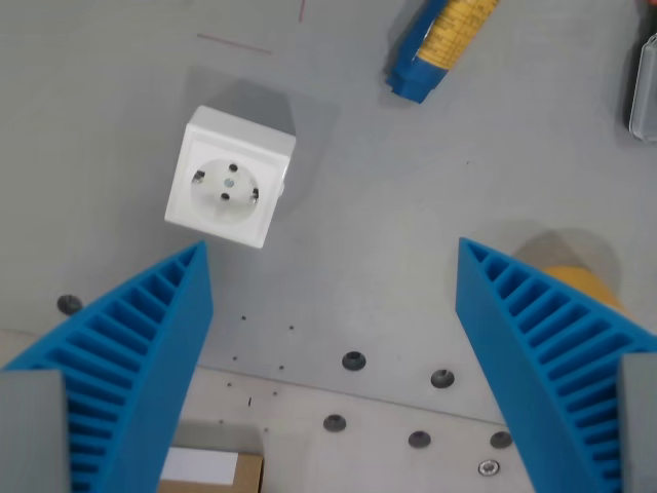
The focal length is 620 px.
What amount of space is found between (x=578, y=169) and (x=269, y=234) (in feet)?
0.684

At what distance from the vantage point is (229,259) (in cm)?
43.3

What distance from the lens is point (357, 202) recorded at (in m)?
0.416

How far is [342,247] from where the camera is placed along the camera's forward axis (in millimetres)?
429

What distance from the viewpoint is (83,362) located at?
0.101 m

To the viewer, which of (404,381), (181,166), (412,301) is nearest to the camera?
(181,166)

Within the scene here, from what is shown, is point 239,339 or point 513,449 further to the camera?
point 513,449

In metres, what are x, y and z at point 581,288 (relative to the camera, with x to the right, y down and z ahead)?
(0.163, 0.023, 0.407)

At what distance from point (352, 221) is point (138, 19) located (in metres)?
0.181

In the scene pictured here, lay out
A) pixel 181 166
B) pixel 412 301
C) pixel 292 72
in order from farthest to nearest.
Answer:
1. pixel 412 301
2. pixel 292 72
3. pixel 181 166

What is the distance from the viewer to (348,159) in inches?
15.88

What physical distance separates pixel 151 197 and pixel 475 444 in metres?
0.316

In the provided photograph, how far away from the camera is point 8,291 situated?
0.442m

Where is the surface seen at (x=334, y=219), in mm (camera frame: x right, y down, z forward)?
(2, -23, 421)

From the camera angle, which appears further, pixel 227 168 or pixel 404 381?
pixel 404 381

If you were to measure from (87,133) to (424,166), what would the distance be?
0.216 metres

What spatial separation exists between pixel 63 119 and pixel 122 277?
0.372 ft

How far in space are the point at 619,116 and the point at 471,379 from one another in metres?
0.214

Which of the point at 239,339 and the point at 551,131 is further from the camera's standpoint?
the point at 239,339

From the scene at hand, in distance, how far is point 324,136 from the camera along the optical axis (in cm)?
39.7

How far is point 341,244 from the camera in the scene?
1.408 ft

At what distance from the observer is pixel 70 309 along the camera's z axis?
0.449m

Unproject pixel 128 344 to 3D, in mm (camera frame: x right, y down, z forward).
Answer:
(-37, 17, 112)
